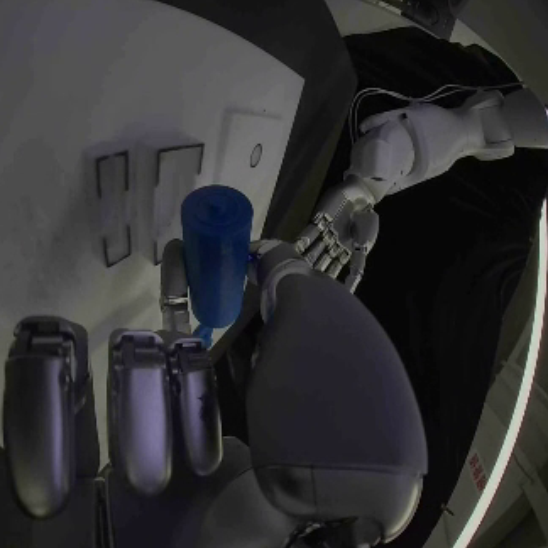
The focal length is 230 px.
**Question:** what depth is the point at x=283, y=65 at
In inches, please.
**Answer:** 8.1 inches

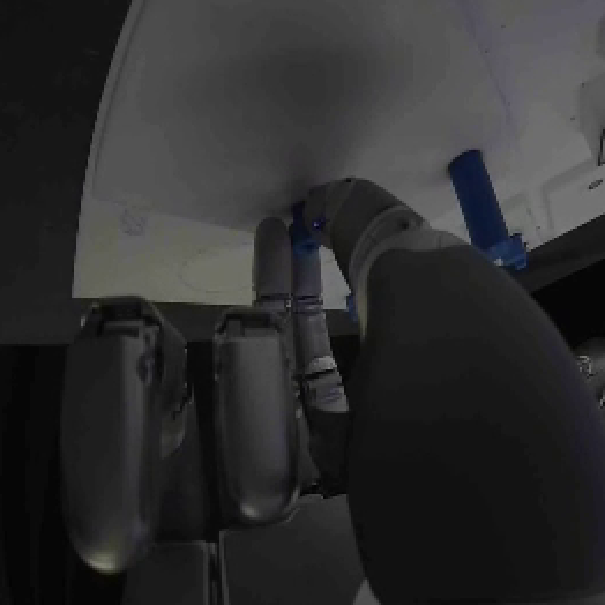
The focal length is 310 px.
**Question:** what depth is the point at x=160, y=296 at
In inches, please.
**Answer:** 8.2 inches

